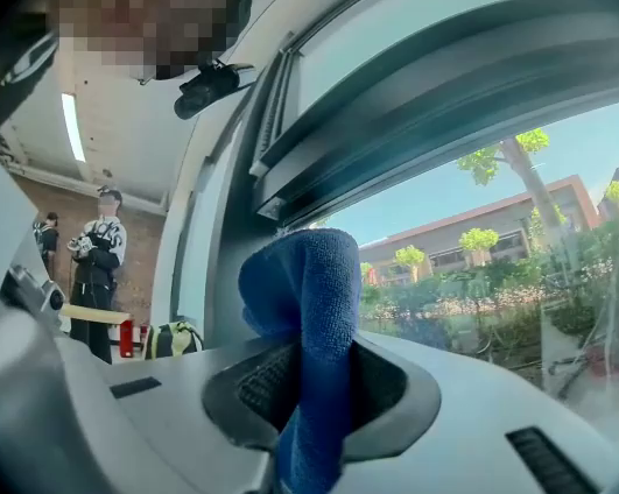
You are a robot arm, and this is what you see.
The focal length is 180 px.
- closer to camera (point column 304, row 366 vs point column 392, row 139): Point column 304, row 366.
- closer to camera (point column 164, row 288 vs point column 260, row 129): Point column 260, row 129.
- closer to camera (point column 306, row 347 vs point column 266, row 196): Point column 306, row 347.
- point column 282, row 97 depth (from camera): 383 millimetres.
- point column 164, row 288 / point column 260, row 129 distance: 2859 millimetres.
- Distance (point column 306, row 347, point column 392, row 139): 216 millimetres.
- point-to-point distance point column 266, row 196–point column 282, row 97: 334 millimetres.
